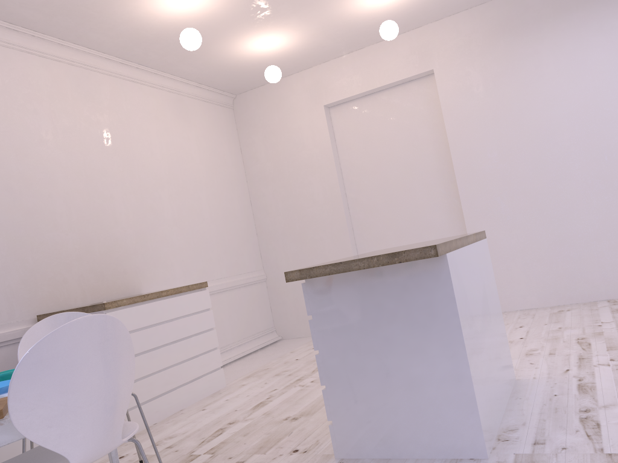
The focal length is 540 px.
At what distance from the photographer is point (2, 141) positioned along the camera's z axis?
369 centimetres

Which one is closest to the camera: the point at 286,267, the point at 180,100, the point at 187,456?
the point at 187,456

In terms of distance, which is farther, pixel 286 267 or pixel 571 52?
pixel 286 267

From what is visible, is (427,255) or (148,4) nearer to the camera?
(427,255)

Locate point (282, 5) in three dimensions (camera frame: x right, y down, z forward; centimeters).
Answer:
(-21, -184, 435)

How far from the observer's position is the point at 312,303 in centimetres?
235

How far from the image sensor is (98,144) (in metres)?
4.44

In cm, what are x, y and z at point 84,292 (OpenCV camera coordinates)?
(-170, 46, 405)

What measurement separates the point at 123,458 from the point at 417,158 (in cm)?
396

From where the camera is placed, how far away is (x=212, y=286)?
212 inches

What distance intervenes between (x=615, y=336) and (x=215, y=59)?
13.5ft

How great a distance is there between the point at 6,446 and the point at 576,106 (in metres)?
4.93

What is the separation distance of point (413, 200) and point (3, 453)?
13.8 ft

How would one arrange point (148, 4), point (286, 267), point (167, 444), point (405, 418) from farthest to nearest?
point (286, 267), point (148, 4), point (167, 444), point (405, 418)

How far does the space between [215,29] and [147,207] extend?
5.45ft

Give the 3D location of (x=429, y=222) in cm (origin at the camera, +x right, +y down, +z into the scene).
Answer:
(125, -10, 556)

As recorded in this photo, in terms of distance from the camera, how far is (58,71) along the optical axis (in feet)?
13.9

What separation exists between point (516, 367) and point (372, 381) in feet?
4.52

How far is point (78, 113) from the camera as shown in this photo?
4.33 metres

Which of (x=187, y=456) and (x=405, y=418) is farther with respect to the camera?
(x=187, y=456)

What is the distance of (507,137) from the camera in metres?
5.05

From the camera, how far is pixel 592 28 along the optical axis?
4.69 meters

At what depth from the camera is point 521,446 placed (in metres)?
2.10
